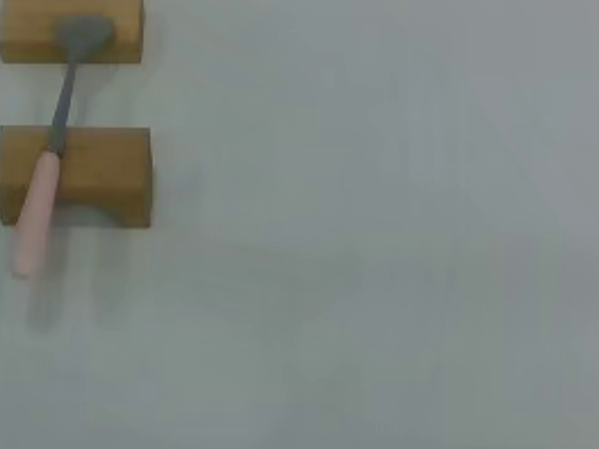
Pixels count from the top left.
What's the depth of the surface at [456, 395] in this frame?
52.7 cm

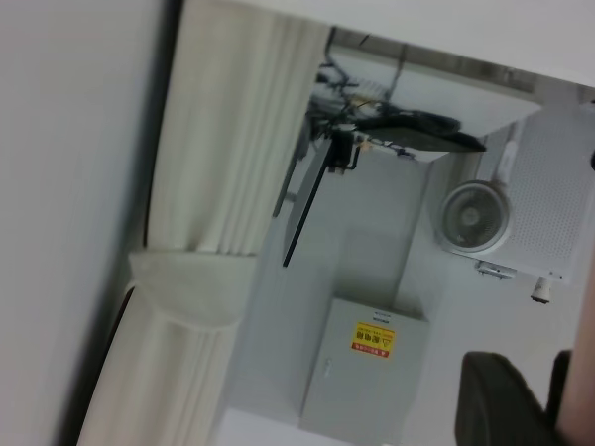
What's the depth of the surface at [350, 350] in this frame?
302.8 cm

